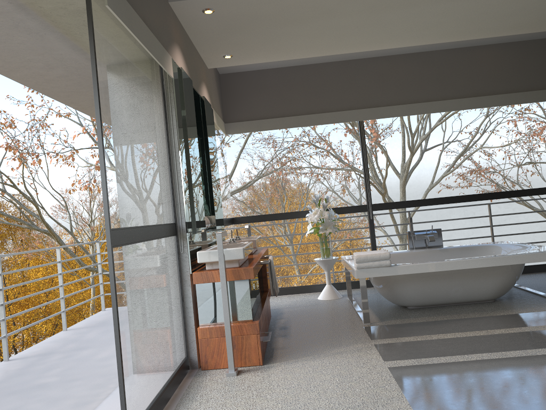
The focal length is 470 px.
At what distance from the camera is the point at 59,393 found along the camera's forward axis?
3.23 m

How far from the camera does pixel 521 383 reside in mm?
2647

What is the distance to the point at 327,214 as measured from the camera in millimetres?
5594

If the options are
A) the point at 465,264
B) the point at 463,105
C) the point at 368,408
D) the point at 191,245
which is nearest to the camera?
the point at 368,408

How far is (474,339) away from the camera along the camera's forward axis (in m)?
3.53

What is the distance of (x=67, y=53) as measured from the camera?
325cm

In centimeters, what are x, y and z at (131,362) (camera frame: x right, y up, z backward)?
(-136, -156, -454)

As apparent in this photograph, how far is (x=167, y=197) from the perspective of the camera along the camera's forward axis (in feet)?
16.2

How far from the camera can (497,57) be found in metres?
6.14

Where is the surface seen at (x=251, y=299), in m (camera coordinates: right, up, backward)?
(-0.16, -0.75, -3.56)

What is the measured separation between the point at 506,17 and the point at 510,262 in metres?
2.41

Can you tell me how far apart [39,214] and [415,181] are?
10.8 m

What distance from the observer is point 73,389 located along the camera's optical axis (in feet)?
10.7

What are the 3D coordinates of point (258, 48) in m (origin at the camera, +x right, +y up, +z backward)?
(-0.15, 1.56, -4.87)

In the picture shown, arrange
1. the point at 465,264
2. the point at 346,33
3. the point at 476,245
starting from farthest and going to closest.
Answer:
the point at 476,245, the point at 346,33, the point at 465,264

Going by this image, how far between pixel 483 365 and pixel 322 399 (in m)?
1.08

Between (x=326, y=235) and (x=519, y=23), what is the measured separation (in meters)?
3.02

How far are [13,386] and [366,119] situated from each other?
4.80 metres

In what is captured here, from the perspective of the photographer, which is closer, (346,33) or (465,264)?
(465,264)

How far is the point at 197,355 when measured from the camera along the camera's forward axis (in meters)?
3.48

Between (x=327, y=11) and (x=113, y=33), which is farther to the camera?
(x=113, y=33)

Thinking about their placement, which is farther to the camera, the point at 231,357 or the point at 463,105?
the point at 463,105

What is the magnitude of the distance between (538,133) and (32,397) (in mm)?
17593
